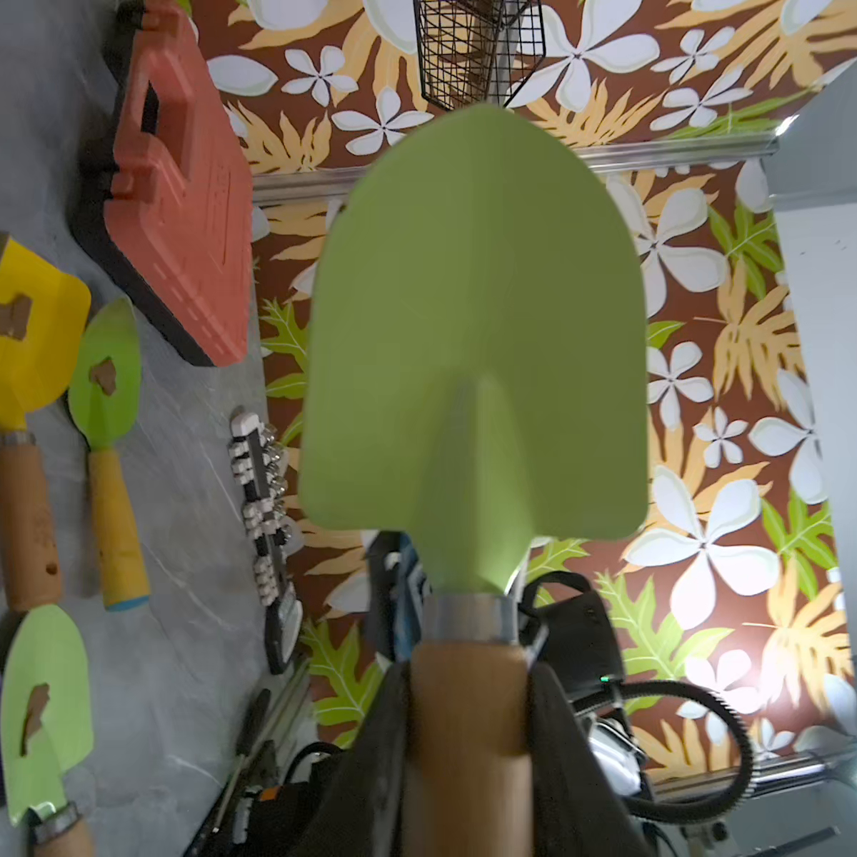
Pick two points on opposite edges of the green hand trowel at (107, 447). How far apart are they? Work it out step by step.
Actual span ~ 19.4 cm
Endpoints: (102, 309), (113, 610)
Apparent span = sqrt((113 - 102)**2 + (610 - 309)**2) = 301 px
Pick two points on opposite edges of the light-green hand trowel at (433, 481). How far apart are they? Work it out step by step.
Actual span ~ 6.9 cm
Endpoints: (301, 481), (645, 481)
Apparent span = 645 - 301 = 344 px
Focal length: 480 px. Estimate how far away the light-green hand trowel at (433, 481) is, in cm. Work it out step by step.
Distance = focal length * actual span / apparent span = 480 * 6.9 / 344 = 9.6 cm
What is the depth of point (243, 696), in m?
0.537
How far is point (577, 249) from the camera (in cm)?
10.4
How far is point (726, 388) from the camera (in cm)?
85.6
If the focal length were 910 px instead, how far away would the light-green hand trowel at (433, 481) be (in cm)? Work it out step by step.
Distance = focal length * actual span / apparent span = 910 * 6.9 / 344 = 18.3 cm
